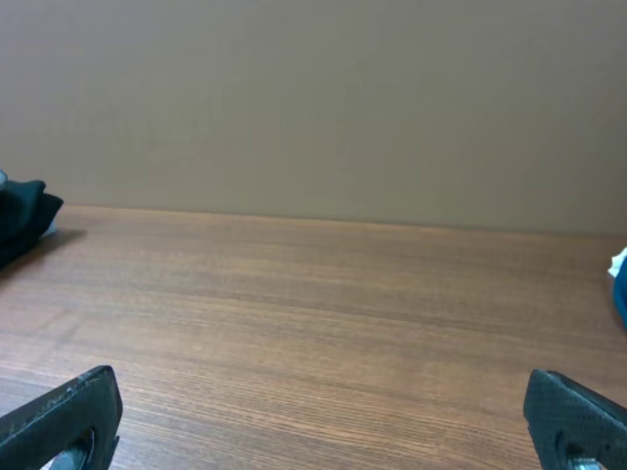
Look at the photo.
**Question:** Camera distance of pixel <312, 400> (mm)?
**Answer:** around 335 mm

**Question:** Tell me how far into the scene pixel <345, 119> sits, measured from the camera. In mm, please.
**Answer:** around 579 mm

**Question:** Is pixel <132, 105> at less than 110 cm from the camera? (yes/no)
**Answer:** yes

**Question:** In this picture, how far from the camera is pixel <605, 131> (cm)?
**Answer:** around 49.5 cm

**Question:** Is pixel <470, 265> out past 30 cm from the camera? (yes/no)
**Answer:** yes

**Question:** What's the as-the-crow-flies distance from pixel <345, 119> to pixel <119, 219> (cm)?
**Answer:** around 40.9 cm

